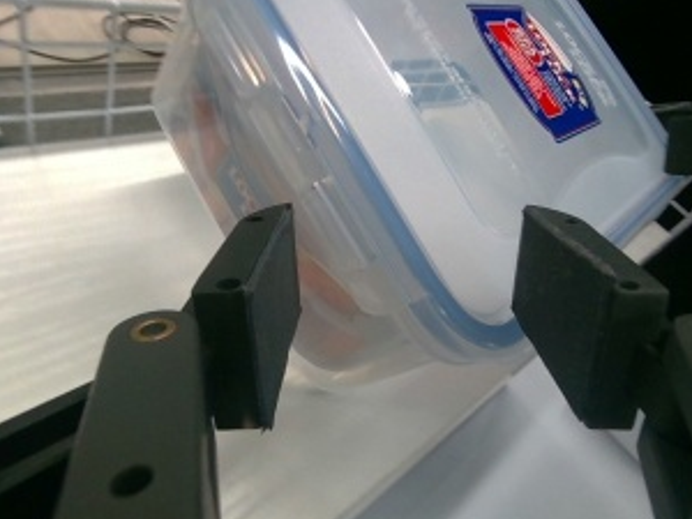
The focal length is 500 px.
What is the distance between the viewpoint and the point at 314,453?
331mm

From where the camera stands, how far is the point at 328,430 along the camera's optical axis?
0.35 m

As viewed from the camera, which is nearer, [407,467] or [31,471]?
[31,471]

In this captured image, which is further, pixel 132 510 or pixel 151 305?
pixel 151 305

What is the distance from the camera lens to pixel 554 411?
45.0 cm

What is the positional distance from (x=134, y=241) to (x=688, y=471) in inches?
15.83

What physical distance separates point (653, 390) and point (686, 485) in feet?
0.05

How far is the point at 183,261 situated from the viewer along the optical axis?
406 mm

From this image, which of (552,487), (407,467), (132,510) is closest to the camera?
(132,510)

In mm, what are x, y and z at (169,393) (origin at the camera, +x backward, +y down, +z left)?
(-62, 16, 21)

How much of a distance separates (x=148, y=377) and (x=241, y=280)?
0.85 inches

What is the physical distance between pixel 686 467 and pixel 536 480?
1.231ft

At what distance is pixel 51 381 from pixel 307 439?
0.528 feet

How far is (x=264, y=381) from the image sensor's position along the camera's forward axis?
0.275ft

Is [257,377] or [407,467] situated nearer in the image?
[257,377]

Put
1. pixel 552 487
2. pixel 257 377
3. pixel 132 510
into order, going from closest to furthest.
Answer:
pixel 132 510, pixel 257 377, pixel 552 487

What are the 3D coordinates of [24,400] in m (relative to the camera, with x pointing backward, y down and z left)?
(-0.299, 0.081, 0.186)

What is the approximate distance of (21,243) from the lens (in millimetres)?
368

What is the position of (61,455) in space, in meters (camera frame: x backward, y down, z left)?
(-0.067, 0.025, 0.037)

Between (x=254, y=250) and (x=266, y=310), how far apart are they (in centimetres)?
1.2

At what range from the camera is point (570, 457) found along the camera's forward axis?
1.382ft

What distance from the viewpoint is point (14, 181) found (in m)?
0.40

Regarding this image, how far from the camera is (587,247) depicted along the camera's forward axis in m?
0.09
